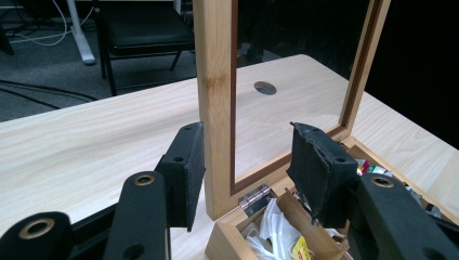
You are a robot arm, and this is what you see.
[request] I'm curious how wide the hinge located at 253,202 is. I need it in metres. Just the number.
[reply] 0.017
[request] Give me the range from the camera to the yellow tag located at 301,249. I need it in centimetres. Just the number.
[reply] 20.5
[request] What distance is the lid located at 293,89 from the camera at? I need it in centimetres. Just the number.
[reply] 21.1
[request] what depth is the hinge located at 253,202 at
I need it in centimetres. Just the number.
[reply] 21.7
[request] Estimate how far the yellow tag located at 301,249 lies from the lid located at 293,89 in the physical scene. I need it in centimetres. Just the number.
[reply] 14.2
